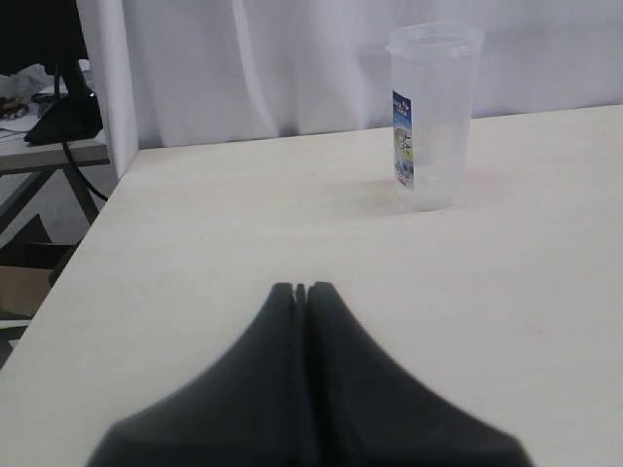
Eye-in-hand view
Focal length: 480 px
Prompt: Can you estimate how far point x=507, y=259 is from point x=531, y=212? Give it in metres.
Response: 0.083 metres

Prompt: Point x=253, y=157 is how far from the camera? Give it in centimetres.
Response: 64.2 centimetres

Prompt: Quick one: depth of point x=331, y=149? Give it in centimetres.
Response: 63.9 centimetres

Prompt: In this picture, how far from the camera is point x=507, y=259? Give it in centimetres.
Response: 42.3 centimetres

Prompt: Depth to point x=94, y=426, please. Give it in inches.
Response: 12.7 inches

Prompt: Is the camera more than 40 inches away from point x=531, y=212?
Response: No

